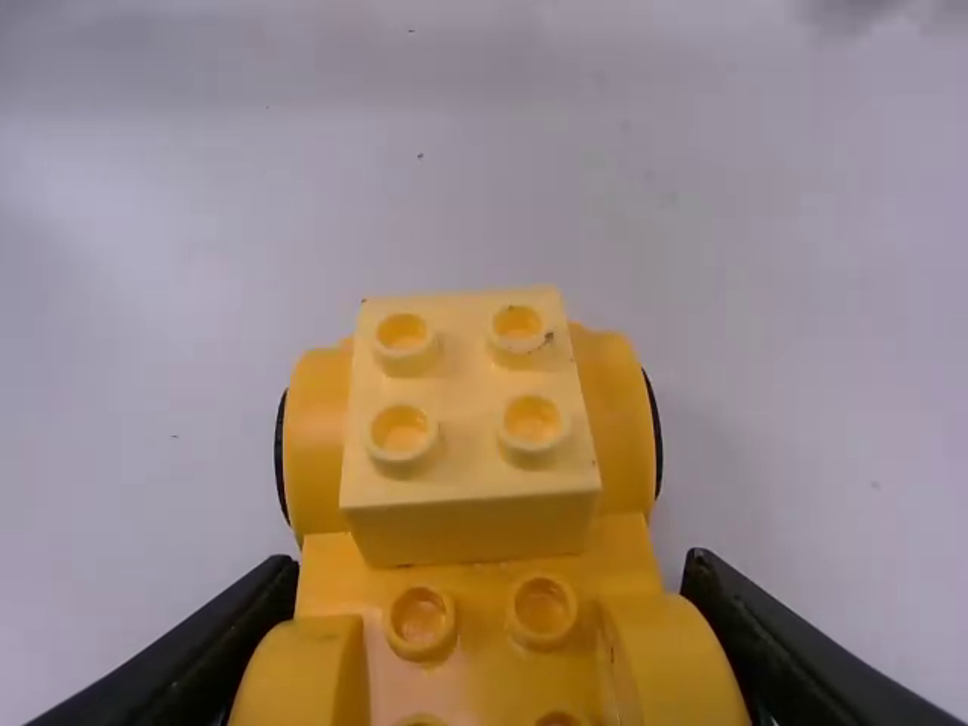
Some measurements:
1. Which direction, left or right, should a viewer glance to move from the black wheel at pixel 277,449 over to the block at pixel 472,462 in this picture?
right
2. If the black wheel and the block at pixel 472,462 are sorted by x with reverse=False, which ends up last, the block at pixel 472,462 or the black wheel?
the block
